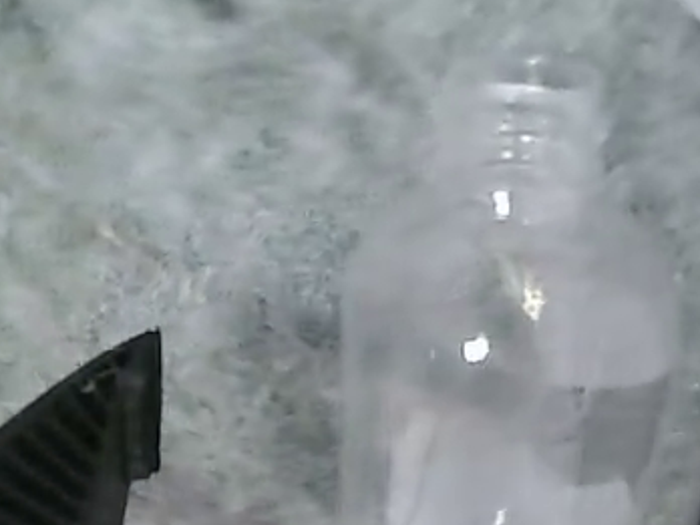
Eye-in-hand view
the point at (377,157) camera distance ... 13.0 centimeters
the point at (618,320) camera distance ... 14.5 centimeters
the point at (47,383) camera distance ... 14.3 centimeters
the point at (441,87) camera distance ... 12.6 centimeters
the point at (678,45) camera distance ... 12.6 centimeters
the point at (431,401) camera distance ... 14.8 centimeters
